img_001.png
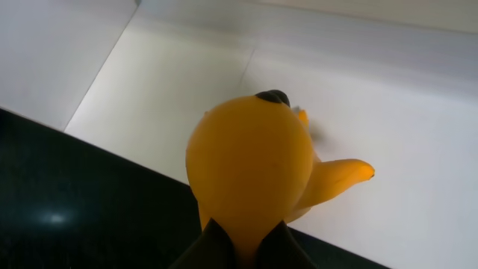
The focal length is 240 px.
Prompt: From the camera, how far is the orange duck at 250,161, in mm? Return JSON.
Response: {"answer_mm": 77}

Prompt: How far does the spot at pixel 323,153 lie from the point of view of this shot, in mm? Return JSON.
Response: {"answer_mm": 185}

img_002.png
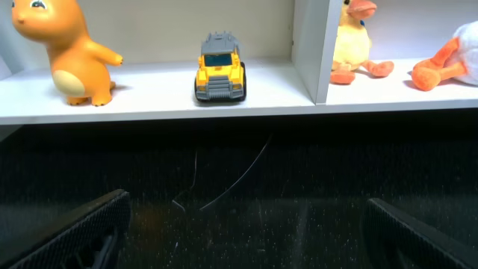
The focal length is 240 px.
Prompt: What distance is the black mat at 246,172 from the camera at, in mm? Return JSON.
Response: {"answer_mm": 336}

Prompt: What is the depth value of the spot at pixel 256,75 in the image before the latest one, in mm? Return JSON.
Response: {"answer_mm": 219}

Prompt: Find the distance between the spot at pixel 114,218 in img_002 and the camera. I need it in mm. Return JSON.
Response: {"answer_mm": 88}

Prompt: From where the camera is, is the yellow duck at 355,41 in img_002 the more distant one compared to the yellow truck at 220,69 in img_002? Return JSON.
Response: {"answer": true}

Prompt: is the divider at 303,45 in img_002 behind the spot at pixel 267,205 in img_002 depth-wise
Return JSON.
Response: {"answer": true}

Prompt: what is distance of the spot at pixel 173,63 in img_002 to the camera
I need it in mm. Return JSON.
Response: {"answer_mm": 446}

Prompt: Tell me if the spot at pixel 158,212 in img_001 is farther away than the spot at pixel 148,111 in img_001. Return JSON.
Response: {"answer": true}

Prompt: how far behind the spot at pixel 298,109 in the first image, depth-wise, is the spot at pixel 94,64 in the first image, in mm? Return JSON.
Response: {"answer_mm": 57}

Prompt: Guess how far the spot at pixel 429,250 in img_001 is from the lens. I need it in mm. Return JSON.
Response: {"answer_mm": 151}

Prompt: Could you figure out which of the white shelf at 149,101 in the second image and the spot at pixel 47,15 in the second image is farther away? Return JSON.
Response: {"answer": "white shelf at 149,101 in the second image"}

